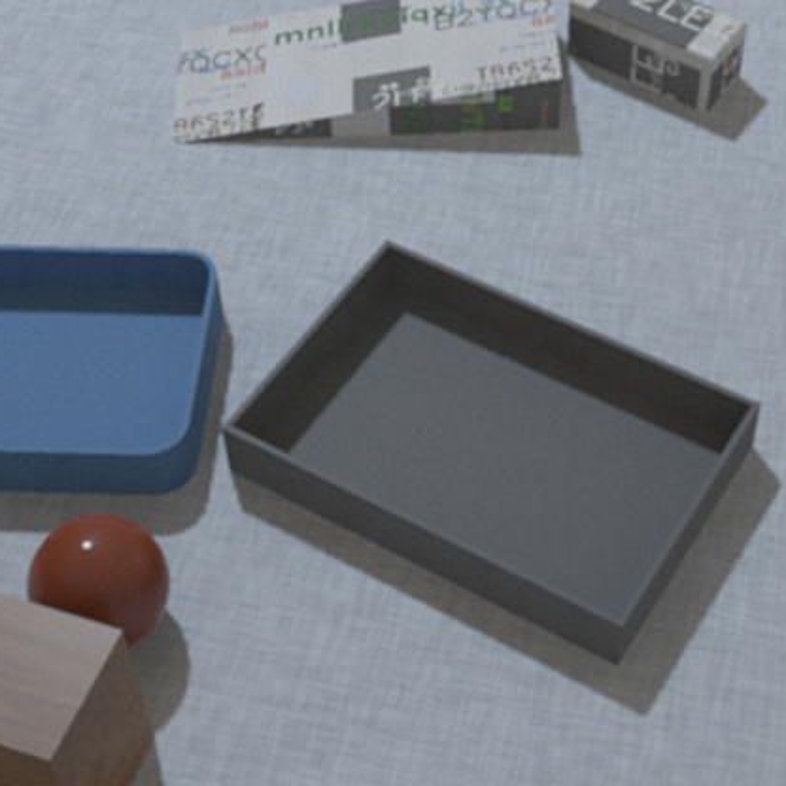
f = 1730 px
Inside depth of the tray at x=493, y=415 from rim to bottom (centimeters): 2.0
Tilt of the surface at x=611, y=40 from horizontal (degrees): 90
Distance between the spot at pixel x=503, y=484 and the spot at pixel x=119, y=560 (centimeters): 12.3
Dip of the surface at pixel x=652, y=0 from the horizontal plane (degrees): 0
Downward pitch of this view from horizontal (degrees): 51
